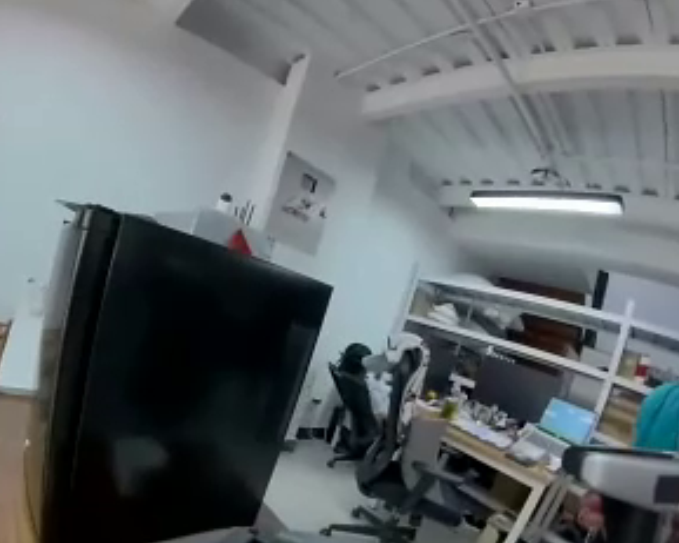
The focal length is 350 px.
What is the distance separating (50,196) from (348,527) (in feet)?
7.86

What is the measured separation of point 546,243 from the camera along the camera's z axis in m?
3.66

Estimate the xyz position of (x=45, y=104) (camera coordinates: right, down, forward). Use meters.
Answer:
(-1.433, -0.985, 1.438)

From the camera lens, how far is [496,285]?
535.8 centimetres

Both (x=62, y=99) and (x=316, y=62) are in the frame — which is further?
(x=316, y=62)

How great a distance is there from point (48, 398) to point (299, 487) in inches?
84.45

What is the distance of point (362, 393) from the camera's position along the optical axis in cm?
243.5

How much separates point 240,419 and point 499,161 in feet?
11.05

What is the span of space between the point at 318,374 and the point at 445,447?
1.21m

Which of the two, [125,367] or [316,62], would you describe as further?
[316,62]

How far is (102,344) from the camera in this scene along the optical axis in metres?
0.32

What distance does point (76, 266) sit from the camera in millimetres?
304

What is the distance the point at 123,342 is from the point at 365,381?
7.299 feet

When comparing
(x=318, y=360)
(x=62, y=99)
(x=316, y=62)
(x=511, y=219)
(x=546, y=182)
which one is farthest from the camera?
(x=511, y=219)

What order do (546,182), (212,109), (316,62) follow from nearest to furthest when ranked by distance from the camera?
(212,109)
(316,62)
(546,182)

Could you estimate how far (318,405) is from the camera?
9.662 feet

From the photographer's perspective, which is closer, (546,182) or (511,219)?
(546,182)

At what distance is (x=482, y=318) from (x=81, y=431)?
431.1 centimetres

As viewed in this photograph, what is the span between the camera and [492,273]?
5260 millimetres

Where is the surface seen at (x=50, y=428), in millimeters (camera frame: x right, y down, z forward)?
(-317, 165, 279)

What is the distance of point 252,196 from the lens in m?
2.35

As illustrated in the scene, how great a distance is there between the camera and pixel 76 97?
1.55 m

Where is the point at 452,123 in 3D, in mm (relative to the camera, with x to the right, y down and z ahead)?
(904, -1170, 2881)
